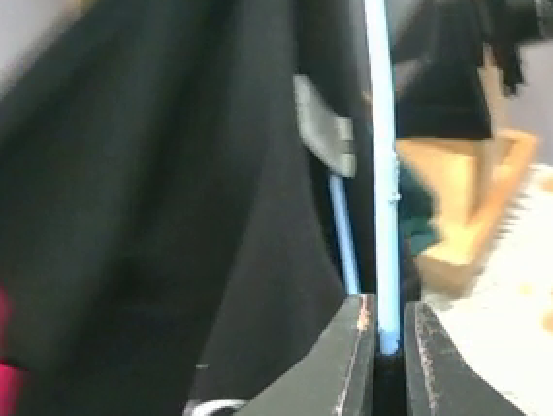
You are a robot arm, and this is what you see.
The point at (530, 82) further away than the point at (517, 12)?
Yes.
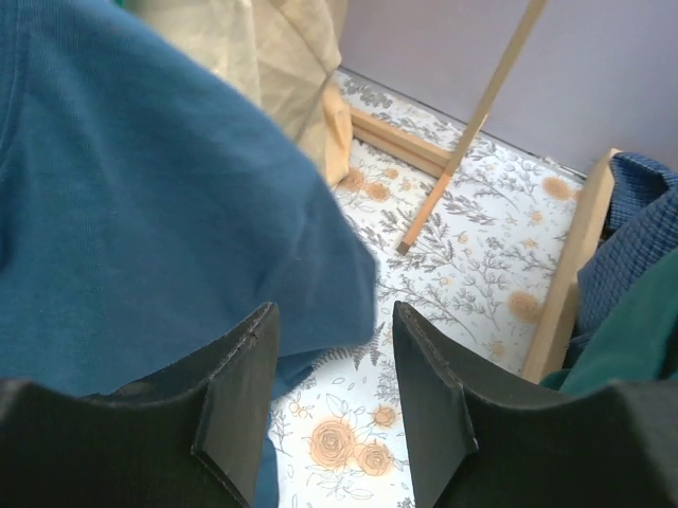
The point at (640, 110) further away than the point at (350, 76)?
No.
